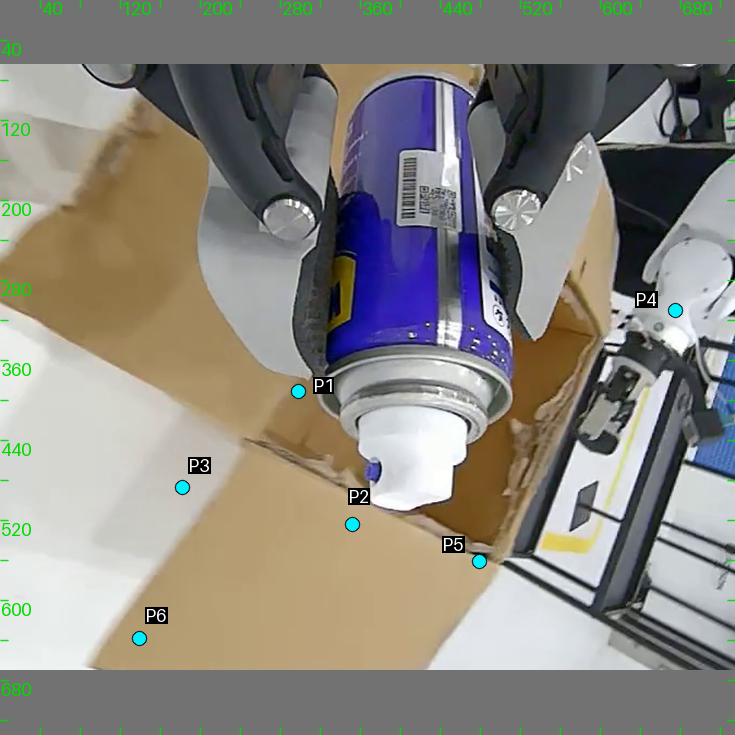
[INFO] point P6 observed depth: 23.1cm.
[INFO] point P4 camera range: 58.5cm.
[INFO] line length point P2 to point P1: 17.8cm.
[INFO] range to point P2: 30.5cm.
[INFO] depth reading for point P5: 42.5cm.
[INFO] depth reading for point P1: 46.2cm.
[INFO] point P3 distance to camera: 40.7cm.
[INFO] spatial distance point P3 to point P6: 18.2cm.
